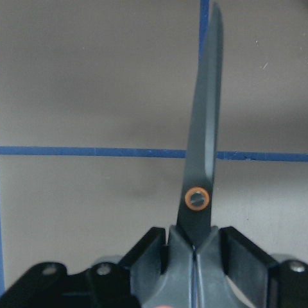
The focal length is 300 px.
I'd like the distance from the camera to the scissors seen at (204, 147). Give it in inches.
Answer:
The depth is 5 inches.
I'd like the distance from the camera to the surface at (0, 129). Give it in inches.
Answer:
The depth is 14 inches.
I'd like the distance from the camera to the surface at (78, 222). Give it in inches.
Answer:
The depth is 14 inches.
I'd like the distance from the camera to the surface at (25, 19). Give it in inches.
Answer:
The depth is 13 inches.
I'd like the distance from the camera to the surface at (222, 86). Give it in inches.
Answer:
The depth is 14 inches.
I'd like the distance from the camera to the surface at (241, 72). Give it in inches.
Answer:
The depth is 13 inches.
